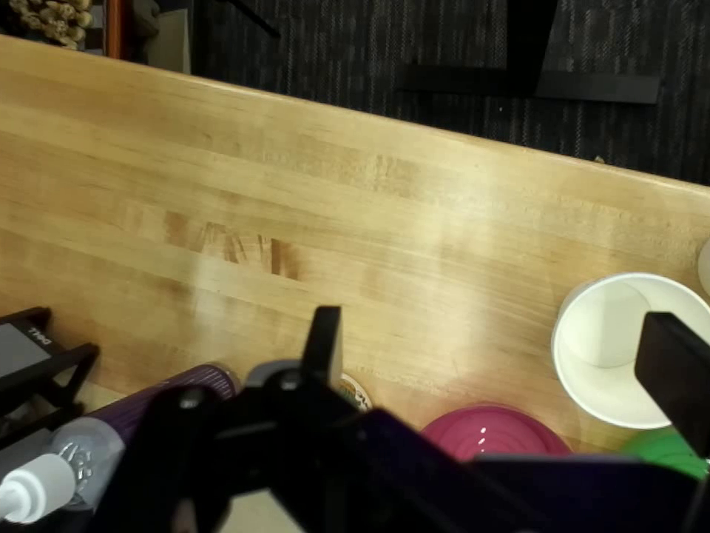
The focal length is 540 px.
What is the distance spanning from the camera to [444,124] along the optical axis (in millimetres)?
1182

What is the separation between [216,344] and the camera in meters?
0.454

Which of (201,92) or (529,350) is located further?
(201,92)

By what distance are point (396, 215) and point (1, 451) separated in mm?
340

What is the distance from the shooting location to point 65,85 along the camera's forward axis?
0.483 m

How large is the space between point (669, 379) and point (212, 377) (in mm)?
354

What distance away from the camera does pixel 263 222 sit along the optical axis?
0.434m

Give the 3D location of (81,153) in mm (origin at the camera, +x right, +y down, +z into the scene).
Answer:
(-233, -97, 483)

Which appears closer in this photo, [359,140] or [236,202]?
[359,140]

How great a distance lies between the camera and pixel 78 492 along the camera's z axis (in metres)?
0.308

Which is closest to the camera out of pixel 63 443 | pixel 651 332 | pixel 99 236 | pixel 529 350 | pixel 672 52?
pixel 651 332

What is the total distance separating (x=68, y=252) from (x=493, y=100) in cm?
92.1

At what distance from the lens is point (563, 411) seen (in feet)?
1.195

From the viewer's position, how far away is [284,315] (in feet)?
1.418

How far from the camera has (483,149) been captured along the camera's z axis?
14.76 inches

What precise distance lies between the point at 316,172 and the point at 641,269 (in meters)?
0.241

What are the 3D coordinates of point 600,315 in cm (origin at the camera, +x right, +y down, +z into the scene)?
(16.1, 3.2, 34.5)

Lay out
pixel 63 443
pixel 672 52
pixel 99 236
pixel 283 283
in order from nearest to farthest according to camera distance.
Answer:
pixel 63 443
pixel 283 283
pixel 99 236
pixel 672 52

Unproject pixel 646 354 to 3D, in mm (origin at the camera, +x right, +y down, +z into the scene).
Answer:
(84, 25, 151)

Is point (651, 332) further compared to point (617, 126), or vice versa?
point (617, 126)

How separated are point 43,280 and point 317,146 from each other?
0.930 ft

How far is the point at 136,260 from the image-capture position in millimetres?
474

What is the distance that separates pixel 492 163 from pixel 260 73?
1.048 metres
